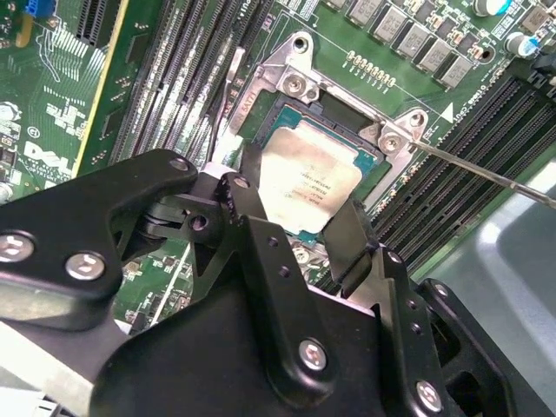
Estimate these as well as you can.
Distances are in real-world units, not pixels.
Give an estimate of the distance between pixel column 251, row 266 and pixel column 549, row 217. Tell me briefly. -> About 0.139 m apart.
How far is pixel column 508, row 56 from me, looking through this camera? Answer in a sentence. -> The camera is 0.128 m from pixel column 508, row 56.
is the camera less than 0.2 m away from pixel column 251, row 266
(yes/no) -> Yes.
